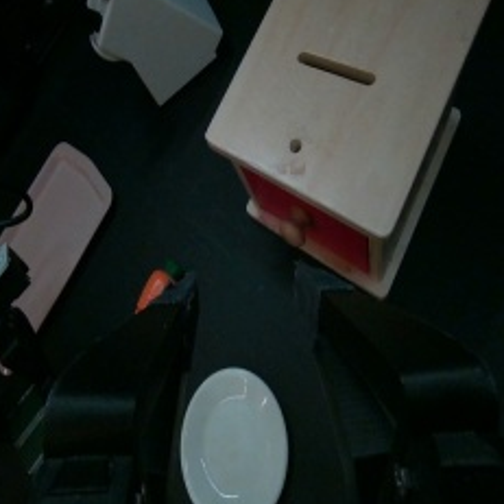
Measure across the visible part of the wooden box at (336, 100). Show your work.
Actual span ≈ 19.5 cm
Edge pixels: (242, 62), (446, 146)
Span in the image = √((446 - 242)² + (146 - 62)²) = 221 px
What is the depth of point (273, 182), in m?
0.239
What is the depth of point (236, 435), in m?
0.304
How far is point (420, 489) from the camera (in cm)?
7.1
